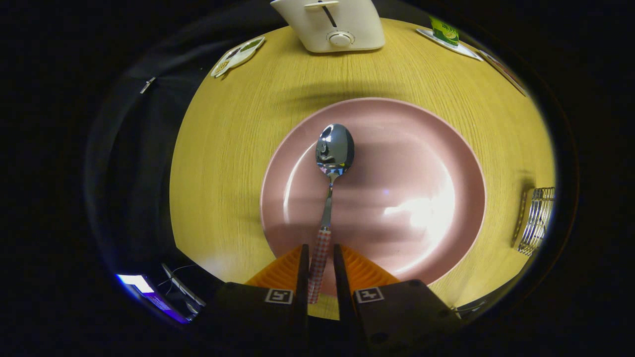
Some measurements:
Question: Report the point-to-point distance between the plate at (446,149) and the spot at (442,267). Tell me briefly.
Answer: Estimated: 12.7 cm.

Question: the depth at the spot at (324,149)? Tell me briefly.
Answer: 14.4 cm.

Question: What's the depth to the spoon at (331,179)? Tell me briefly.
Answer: Maybe 14.9 cm.

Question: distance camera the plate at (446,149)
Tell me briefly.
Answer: I'd say 11.4 cm.

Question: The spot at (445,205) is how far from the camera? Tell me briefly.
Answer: Maybe 11.7 cm.

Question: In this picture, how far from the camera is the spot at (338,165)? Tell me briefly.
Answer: Estimated at 14.2 cm.

